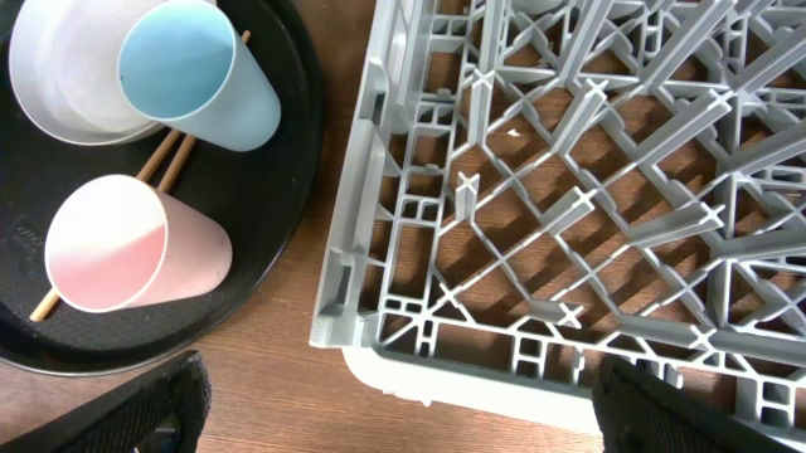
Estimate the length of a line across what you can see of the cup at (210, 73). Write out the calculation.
Physical span: about 7.4 cm
Edge pixels: (147, 116), (247, 50)
Span in pixels = sqrt((247 - 147)^2 + (116 - 50)^2) = 120 px
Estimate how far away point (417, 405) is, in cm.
27.0
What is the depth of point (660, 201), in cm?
26.8
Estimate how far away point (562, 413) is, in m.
0.23
